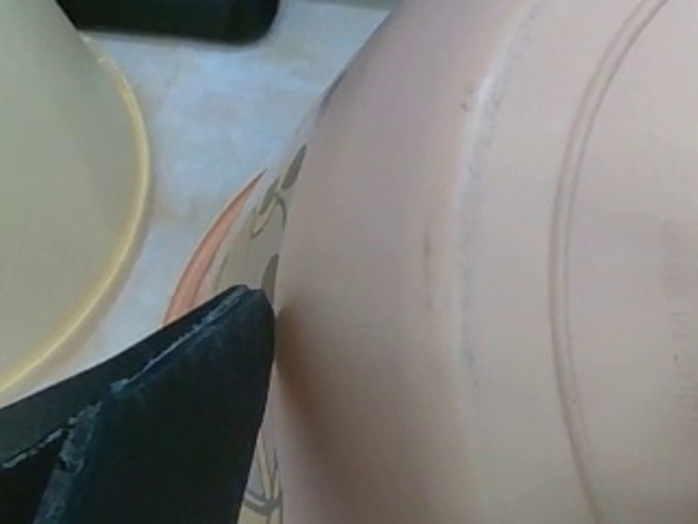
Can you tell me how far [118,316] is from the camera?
474mm

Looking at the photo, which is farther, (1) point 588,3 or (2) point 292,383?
(2) point 292,383

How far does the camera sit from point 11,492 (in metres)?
0.084

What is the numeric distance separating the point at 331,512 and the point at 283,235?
0.044m

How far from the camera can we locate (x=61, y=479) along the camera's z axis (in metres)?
0.092

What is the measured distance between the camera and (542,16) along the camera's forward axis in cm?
13.1

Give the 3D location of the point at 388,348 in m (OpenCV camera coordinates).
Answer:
(0.006, 0.012, 0.130)

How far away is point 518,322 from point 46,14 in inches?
13.96

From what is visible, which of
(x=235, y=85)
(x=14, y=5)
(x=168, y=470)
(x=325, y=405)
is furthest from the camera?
(x=235, y=85)

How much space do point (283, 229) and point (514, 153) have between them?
48mm

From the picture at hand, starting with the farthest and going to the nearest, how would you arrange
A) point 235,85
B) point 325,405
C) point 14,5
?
point 235,85, point 14,5, point 325,405

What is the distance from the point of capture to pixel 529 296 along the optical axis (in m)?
0.124

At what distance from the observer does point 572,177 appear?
0.418 ft

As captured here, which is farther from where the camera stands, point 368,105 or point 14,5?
point 14,5

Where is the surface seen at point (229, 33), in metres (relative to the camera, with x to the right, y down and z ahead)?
(-0.062, -0.123, 0.518)

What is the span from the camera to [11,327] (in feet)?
1.438

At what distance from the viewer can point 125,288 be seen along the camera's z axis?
18.86 inches

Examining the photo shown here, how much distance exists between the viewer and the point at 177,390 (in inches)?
4.58

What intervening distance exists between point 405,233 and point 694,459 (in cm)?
5.1

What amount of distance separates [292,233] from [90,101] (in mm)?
317

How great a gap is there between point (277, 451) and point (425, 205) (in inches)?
2.09

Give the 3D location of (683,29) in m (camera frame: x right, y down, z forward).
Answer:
(0.051, -0.035, 0.135)

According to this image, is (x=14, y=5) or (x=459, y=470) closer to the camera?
(x=459, y=470)
